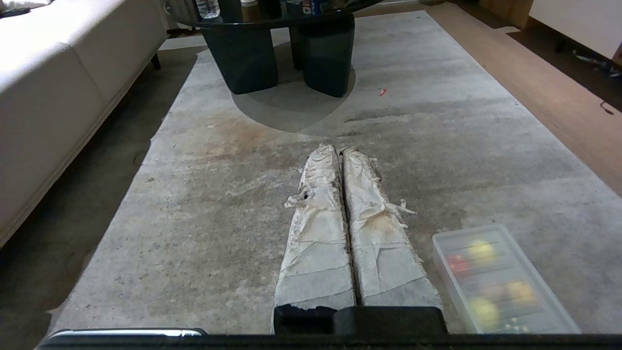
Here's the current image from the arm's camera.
In the real scene, the spot at <17, 298> and the spot at <530, 278> are separated by 1259 mm, point to point.
Of the spot at <91, 144> and the spot at <198, 279>, the shallower in depth is the spot at <198, 279>.
Comparing how far the spot at <17, 298> and the spot at <538, 50> are from the camera, the farther is the spot at <538, 50>.
